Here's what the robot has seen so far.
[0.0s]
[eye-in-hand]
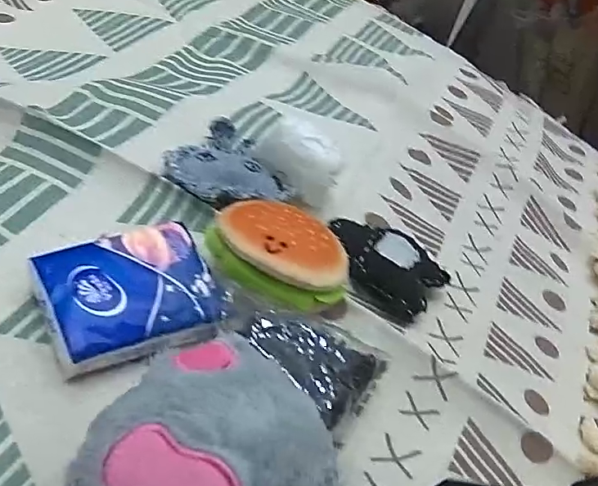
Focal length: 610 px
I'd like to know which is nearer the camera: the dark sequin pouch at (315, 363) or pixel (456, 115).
The dark sequin pouch at (315, 363).
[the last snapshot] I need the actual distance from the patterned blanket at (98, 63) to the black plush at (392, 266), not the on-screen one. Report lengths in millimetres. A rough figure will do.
About 243 mm.
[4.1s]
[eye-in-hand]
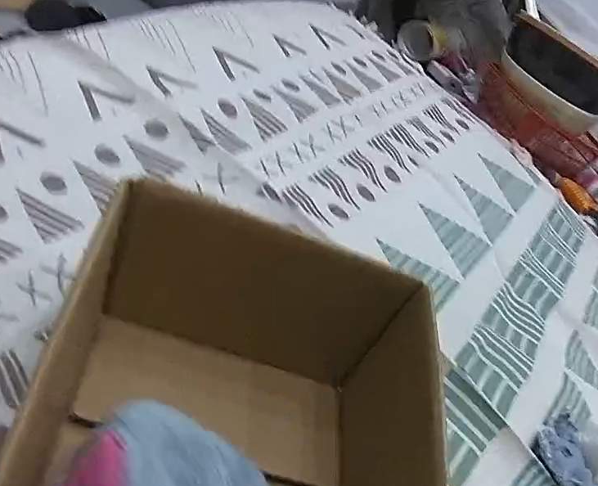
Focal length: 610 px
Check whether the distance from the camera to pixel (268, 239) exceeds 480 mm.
No.
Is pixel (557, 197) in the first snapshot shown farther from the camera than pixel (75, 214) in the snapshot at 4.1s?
Yes.
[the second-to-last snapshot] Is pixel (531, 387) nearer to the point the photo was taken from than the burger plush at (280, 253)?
No.
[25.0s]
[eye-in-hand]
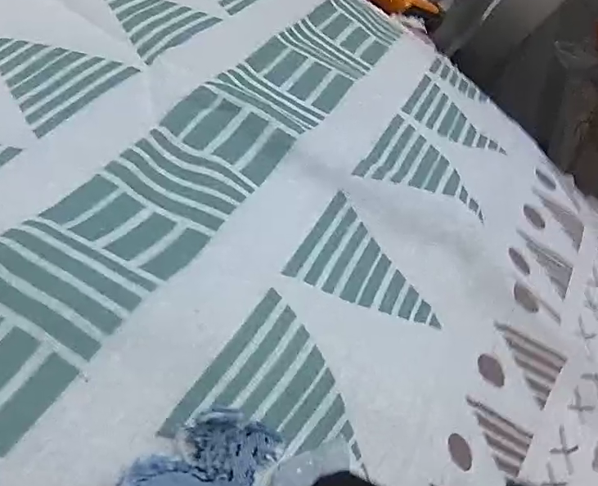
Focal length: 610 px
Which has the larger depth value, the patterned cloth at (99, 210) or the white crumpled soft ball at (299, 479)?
The patterned cloth.
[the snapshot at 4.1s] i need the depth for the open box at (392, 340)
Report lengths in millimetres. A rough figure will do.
About 299 mm.
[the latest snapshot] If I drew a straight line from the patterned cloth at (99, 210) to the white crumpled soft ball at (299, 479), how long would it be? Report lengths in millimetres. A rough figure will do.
About 128 mm.
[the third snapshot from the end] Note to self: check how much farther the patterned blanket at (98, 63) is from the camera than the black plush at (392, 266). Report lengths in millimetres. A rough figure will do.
About 94 mm.
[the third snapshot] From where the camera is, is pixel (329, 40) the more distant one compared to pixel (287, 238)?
Yes.
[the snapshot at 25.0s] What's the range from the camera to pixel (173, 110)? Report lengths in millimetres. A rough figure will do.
About 276 mm.
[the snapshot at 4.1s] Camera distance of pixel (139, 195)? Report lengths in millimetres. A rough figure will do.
About 272 mm.
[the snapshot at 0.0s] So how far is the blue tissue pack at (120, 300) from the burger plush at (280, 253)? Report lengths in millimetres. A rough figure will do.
About 66 mm.
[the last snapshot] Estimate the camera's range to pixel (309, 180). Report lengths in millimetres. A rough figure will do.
About 283 mm.
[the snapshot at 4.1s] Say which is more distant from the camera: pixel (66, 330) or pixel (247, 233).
Pixel (247, 233).
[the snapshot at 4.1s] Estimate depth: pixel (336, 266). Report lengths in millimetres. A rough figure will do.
About 290 mm.
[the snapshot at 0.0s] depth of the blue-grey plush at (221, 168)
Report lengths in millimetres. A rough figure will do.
About 296 mm.
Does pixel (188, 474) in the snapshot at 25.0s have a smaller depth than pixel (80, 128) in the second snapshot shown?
Yes.
